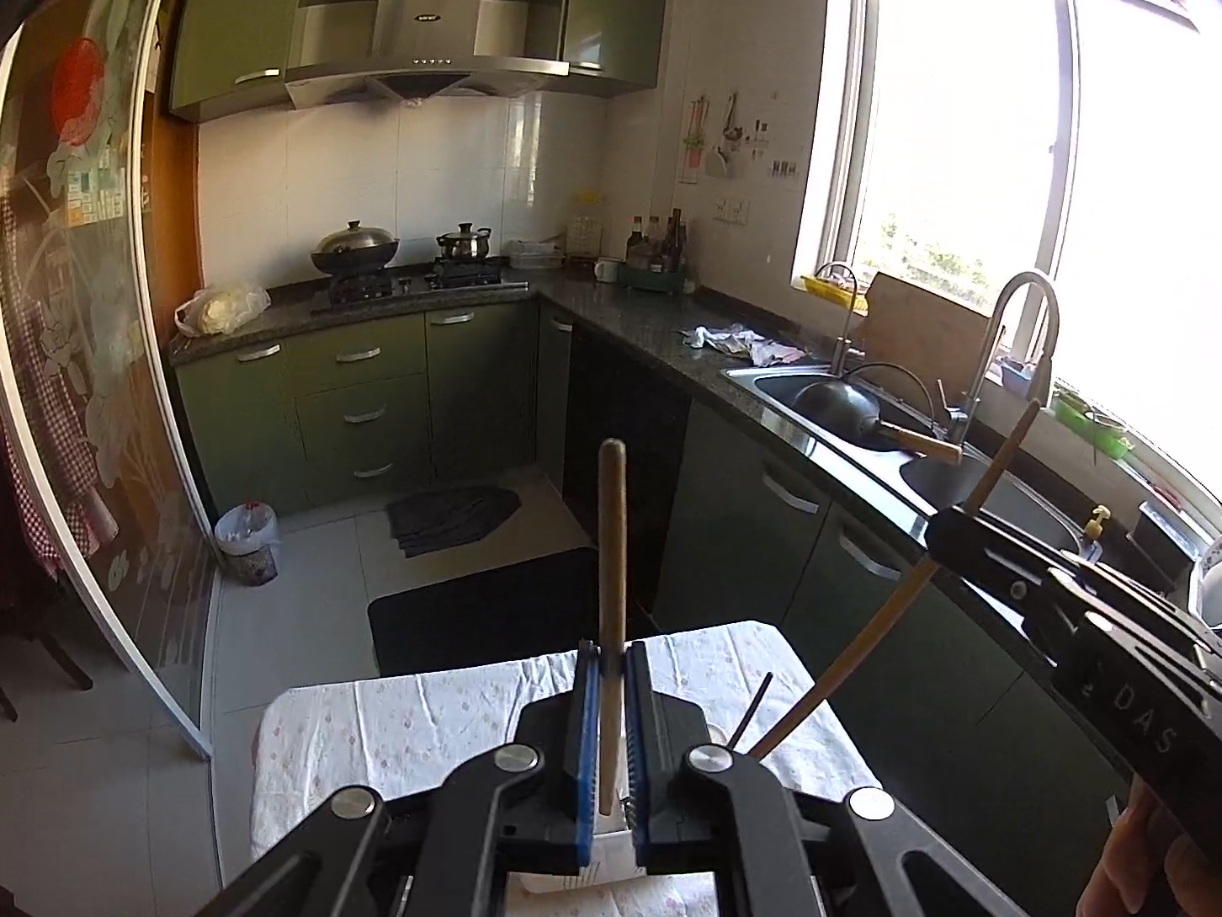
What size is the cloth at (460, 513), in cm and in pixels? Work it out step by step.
True size ≈ 50.1 cm
Opposite edges: (392, 531), (519, 499)
Apparent size = √((519 − 392)² + (531 − 499)²) = 131 px
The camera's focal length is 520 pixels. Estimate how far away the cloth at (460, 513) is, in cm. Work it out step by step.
Distance = focal length × true size ÷ apparent size = 520 × 50.1 ÷ 131 = 198.9 cm
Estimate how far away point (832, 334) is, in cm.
129.2
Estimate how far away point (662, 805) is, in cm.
7.1
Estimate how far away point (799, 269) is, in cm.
133.5
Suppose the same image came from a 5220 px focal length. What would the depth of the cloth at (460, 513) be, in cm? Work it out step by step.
Distance = focal length × true size ÷ apparent size = 5220 × 50.1 ÷ 131 = 1996.4 cm
